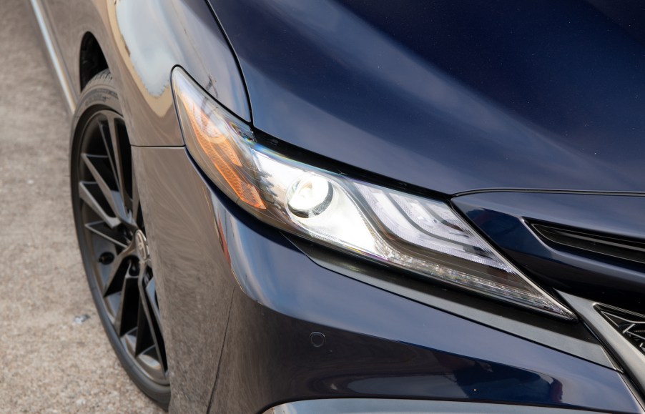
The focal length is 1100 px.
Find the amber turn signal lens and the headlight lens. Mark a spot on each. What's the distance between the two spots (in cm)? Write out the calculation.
Amber turn signal lens: at (219, 149), depth ~ 158.0 cm
Headlight lens: at (347, 208), depth ~ 154.7 cm
Gap across the image ~ 20.1 cm
Depth gap = 158.0 - 154.7 = 3.3 cm
Distance = sqrt(gap across the image**2 + depth gap**2) = sqrt(20.1**2 + 3.3**2) = 20.4 cm
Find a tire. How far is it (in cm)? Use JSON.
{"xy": [116, 236], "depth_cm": 217.6}
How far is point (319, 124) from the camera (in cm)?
153.6
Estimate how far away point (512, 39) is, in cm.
162.5
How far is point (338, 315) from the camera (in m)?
1.494
